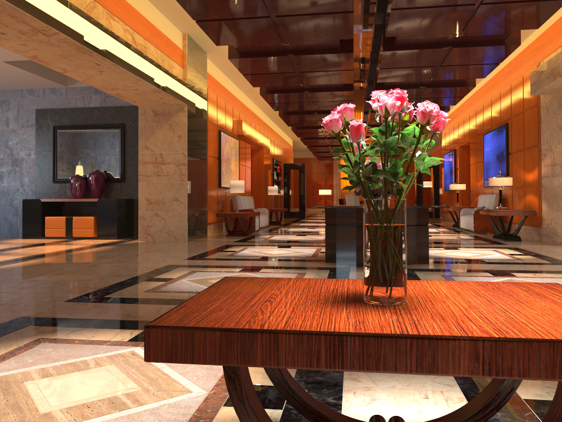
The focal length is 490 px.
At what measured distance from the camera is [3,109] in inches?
455

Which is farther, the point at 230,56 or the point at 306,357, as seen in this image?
the point at 230,56

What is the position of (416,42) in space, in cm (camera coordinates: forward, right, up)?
(790, 220, 243)

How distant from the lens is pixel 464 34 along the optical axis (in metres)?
7.58

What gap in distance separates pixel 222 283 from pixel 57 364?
133cm

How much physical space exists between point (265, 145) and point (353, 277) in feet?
42.8

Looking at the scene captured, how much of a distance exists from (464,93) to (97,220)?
8.69m

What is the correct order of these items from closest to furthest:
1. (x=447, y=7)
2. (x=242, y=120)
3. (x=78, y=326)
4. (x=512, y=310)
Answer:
1. (x=512, y=310)
2. (x=78, y=326)
3. (x=447, y=7)
4. (x=242, y=120)

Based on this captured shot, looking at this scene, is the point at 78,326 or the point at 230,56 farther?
the point at 230,56

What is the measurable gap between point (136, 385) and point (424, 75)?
8.87m

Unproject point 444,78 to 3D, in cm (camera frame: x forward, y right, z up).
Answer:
(990, 333, 230)

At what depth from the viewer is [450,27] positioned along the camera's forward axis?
275 inches

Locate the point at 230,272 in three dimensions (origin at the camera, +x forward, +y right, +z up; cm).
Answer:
(551, -57, -92)

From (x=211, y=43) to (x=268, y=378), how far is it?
925 cm

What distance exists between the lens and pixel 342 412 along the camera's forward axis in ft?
6.16

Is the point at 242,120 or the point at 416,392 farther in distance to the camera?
the point at 242,120

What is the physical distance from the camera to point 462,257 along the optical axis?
6.87m

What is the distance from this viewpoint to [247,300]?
1.39 metres

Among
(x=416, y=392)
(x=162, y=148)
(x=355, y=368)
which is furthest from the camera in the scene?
(x=162, y=148)

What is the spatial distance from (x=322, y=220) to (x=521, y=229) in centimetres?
991

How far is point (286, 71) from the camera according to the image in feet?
30.6

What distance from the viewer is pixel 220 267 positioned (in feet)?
19.6

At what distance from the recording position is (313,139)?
19.8 m
